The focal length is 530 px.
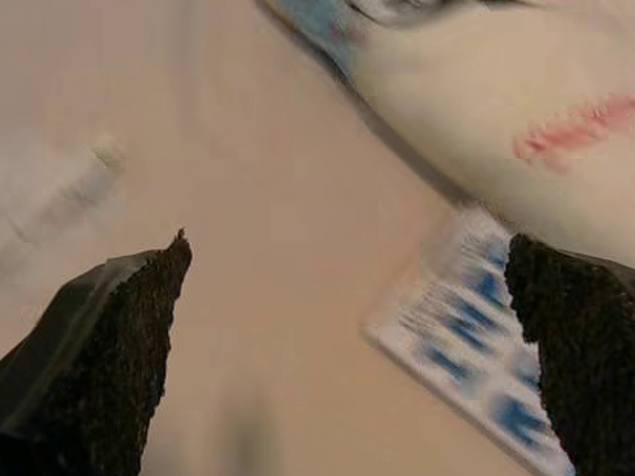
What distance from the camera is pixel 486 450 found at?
37.0 centimetres

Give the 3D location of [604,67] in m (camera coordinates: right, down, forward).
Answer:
(0.238, -0.142, 0.445)

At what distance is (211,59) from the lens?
51.5 cm

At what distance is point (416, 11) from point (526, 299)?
39.9cm

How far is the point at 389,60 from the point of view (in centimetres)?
45.7

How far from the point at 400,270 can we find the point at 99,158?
0.258 meters

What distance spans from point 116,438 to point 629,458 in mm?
69

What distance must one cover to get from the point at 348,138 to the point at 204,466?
30.2 centimetres

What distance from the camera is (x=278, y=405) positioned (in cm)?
35.8

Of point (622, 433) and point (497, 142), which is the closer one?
point (622, 433)

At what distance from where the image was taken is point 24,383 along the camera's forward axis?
61mm

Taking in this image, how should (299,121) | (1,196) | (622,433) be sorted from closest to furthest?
(622,433) < (1,196) < (299,121)

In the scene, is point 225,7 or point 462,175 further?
point 225,7

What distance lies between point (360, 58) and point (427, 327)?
0.243 meters

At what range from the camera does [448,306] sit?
40.5 cm

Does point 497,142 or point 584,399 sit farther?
point 497,142

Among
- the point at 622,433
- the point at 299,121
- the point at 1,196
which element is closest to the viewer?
the point at 622,433

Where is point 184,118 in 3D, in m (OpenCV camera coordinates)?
(-0.120, -0.108, 0.469)

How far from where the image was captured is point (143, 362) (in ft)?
0.280

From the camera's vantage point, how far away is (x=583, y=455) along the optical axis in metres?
0.085

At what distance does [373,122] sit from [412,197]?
0.088m

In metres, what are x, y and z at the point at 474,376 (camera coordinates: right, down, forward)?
(0.110, 0.098, 0.384)

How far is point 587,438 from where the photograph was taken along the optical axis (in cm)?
8.3
